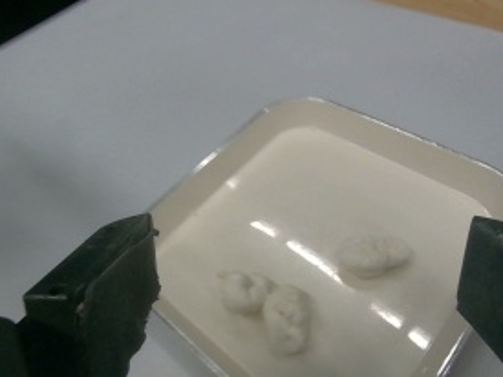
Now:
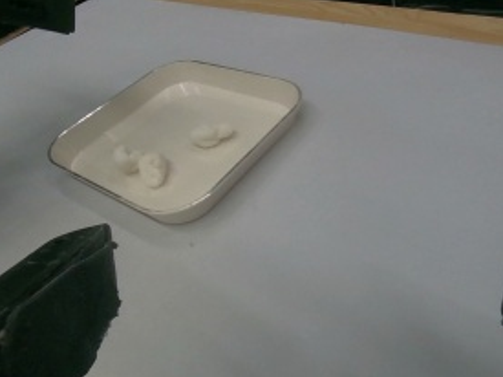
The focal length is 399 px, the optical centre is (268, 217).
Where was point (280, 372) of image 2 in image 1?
out of view
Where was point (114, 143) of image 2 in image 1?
[211, 236]
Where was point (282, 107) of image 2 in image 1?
[480, 205]
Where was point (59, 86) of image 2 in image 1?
[121, 106]
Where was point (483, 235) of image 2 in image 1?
out of view
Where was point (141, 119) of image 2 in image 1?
[249, 192]
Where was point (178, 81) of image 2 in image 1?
[297, 125]
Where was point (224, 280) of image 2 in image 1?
out of view
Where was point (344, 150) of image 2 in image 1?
out of view
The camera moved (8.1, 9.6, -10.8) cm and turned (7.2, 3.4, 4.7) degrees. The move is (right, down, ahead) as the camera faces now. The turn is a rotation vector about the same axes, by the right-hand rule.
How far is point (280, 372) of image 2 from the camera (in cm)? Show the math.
In image 1: out of view, so can't triangulate
Depth ≈ 17.4 cm
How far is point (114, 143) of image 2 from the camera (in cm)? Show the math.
In image 1: (211, 236)
Lens distortion: small
Without the rotation = (211, 236) rotated by (-7.2, -3.4, -4.7) degrees = (189, 293)
Shift in y = 293 - 143 = 150 px
Pixels from centre = 293 - 217 = 76 px
Depth = (focal length · move down - pixels from centre · move ahead) / shift = (399 · 9.6 - 76 · (-10.8)) / 150 = (3830.4 - (-820.8)) / 150 = 4651.2 / 150 = 31.0 cm
